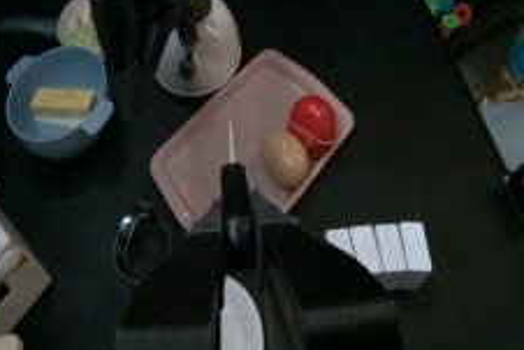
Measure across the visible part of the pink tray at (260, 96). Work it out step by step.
Real size ≈ 22.8 cm
Edge pixels: (181, 223), (320, 83)
Apparent size = √((320 − 181)² + (223 − 83)²) = 197 px
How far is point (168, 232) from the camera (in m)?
0.36
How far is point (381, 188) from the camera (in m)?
0.42
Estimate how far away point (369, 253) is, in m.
0.34
